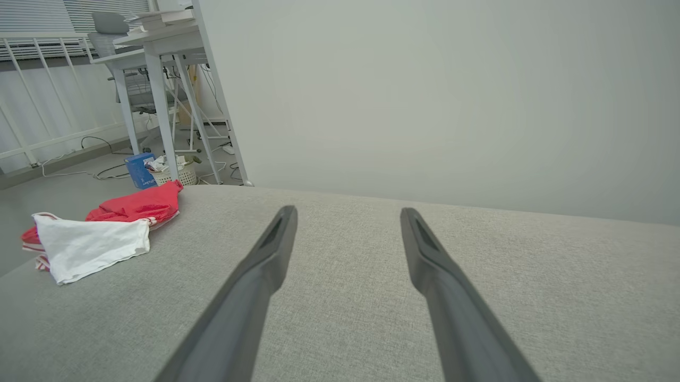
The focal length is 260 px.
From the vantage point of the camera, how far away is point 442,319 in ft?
0.22

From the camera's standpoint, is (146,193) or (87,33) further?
(87,33)

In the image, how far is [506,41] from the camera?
1.477 ft

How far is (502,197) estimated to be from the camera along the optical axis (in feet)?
1.88

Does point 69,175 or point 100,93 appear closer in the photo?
point 69,175

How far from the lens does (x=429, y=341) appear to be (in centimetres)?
21.7

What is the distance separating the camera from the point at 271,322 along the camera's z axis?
0.25 meters

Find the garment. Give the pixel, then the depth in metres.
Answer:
[101, 234], 0.361 metres

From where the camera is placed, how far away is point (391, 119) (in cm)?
60.5

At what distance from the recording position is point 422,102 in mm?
558

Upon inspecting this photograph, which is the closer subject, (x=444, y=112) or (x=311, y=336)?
(x=311, y=336)

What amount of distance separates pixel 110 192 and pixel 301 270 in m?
1.97

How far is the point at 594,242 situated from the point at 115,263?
63.8cm

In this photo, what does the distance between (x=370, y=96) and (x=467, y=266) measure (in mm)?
440

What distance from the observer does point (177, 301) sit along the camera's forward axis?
285 mm

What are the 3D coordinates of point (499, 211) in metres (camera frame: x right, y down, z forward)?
(0.256, 0.034, 0.414)

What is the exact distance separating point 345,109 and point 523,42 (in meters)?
0.37

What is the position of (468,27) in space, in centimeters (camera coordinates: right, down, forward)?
(23.5, -29.5, 46.4)
